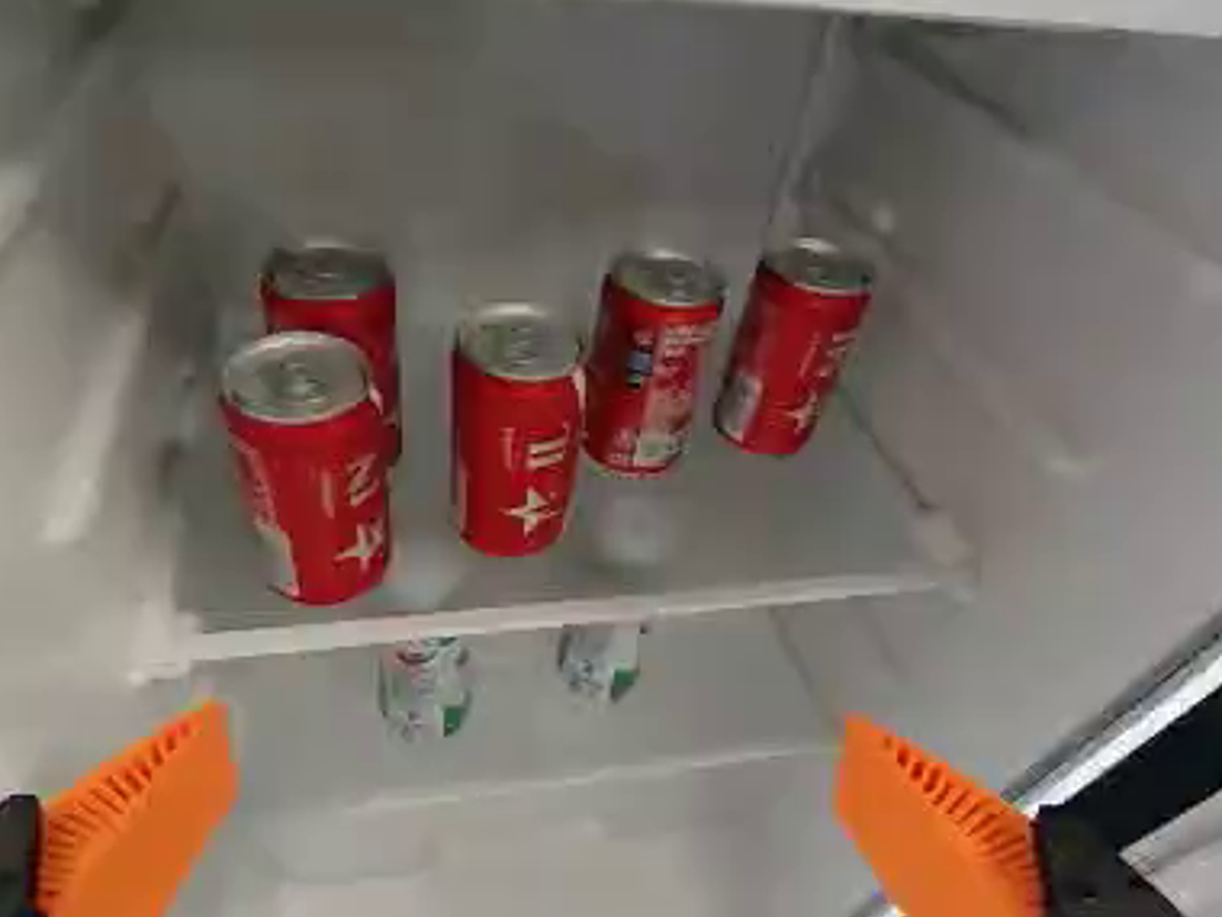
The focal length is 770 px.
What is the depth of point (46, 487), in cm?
24.4
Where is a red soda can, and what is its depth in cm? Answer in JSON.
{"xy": [300, 403], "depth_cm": 26.9}
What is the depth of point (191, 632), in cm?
32.3
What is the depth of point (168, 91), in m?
0.39
